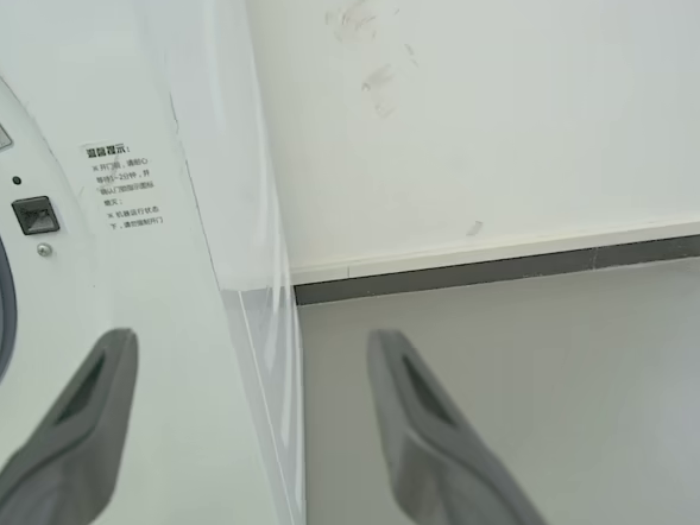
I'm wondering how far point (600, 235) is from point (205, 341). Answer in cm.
~83.2cm
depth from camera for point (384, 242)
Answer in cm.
~101.6cm
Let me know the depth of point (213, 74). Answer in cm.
~41.1cm
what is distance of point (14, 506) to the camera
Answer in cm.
~6.6cm
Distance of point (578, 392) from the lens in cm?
~83.4cm
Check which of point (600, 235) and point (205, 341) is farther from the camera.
point (600, 235)
